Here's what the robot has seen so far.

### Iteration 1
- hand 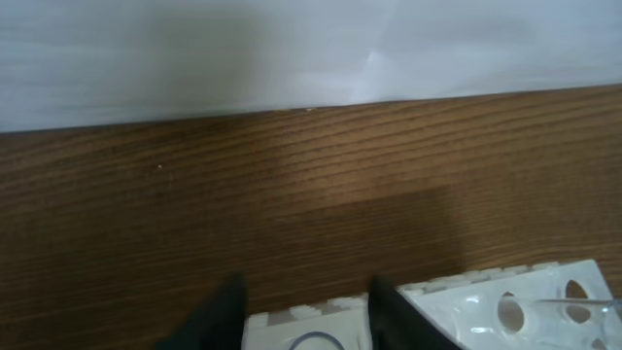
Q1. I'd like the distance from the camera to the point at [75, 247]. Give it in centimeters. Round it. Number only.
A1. 20

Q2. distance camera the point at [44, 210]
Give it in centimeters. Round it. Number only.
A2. 21

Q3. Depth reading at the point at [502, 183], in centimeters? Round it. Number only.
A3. 25


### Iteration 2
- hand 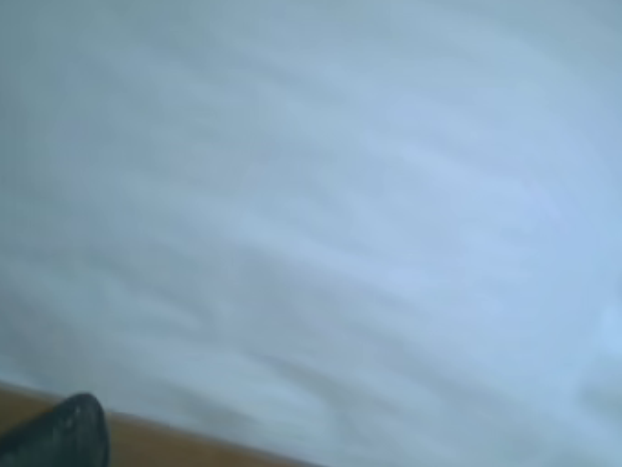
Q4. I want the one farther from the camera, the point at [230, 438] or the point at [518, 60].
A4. point at [230, 438]

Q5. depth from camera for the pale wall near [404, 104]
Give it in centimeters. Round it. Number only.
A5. 59

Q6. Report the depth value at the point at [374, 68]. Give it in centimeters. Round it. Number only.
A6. 58

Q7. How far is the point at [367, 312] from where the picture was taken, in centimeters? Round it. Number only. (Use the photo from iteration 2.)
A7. 63

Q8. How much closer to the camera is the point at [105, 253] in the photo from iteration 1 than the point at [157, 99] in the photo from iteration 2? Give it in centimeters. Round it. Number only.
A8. 41


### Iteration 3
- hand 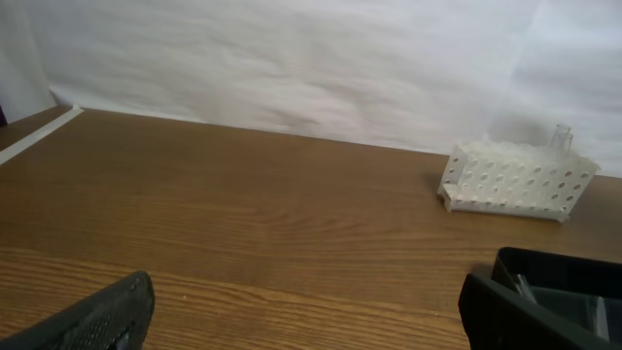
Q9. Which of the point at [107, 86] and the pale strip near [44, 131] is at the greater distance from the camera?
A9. point at [107, 86]

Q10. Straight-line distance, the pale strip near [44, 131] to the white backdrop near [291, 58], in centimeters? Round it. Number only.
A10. 46

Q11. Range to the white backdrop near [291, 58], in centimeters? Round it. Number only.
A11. 57

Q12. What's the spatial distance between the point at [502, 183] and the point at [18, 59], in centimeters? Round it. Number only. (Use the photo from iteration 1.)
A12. 33

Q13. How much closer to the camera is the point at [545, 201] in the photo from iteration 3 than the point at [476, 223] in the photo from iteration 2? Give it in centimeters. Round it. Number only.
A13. 15

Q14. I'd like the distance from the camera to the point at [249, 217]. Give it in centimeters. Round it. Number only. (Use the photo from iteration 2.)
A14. 62

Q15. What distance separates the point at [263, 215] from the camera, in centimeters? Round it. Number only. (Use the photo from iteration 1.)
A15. 22

